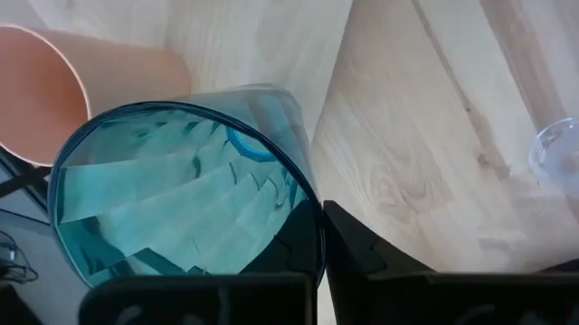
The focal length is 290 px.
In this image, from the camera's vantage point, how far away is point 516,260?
0.32m

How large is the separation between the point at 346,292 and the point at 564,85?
0.32 metres

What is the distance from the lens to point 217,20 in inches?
9.87

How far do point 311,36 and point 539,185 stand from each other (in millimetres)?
273

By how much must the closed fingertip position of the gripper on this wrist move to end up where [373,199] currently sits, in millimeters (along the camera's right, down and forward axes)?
(81, 19, 219)

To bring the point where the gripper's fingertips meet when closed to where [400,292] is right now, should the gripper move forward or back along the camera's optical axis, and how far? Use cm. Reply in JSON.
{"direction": "back", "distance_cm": 6.5}

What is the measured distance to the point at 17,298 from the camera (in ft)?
5.87

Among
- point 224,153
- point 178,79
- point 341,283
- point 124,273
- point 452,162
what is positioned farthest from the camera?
point 452,162

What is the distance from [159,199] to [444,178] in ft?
0.92

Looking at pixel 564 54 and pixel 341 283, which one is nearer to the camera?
pixel 341 283

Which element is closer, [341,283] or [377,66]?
[341,283]

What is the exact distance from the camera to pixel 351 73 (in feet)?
0.95

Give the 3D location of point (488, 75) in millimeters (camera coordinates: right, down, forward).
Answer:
(184, -84, 270)

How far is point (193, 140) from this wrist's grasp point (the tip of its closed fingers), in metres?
0.08

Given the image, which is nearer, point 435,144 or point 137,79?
point 137,79

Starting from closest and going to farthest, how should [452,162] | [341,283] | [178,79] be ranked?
[341,283] < [178,79] < [452,162]

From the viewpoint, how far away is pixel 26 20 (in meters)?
0.32

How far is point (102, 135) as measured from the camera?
0.11 metres

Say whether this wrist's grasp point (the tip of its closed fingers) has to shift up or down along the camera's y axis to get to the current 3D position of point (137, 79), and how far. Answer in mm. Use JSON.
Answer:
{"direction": "up", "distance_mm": 77}

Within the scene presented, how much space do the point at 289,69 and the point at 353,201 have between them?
0.539 ft

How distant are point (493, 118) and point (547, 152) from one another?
0.208 ft

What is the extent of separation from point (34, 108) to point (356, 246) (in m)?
0.23

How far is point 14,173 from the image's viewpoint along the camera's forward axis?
1.231 ft

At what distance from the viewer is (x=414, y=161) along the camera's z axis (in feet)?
1.01

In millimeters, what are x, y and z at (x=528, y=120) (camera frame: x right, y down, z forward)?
(226, -43, 277)

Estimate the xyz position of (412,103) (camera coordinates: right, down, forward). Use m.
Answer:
(0.119, -0.061, 0.289)

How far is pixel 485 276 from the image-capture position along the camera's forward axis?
3.5cm
